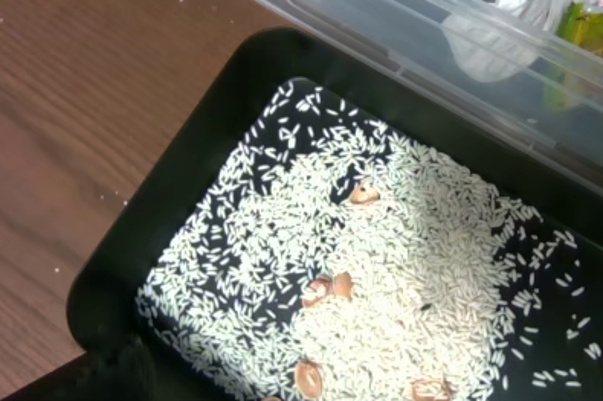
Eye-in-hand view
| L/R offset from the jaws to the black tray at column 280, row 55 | Left: 5cm |
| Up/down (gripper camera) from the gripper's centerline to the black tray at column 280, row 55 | Up |
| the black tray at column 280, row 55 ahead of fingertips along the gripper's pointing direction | 21cm |
